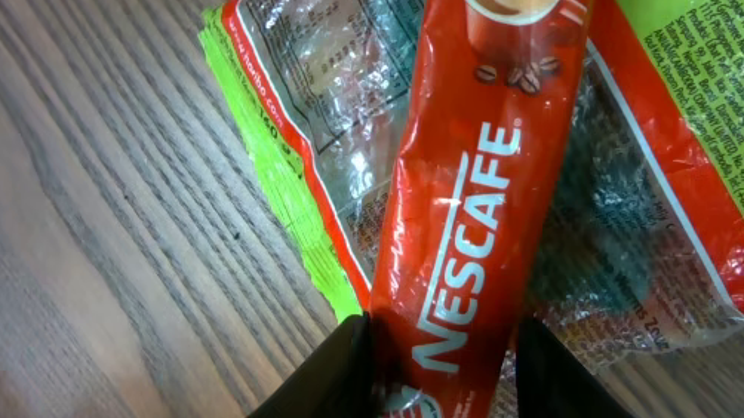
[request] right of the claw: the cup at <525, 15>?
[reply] Yes
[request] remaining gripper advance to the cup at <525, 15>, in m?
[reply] 0.014
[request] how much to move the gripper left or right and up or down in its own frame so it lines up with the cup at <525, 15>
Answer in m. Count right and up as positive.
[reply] 0.014, 0.060
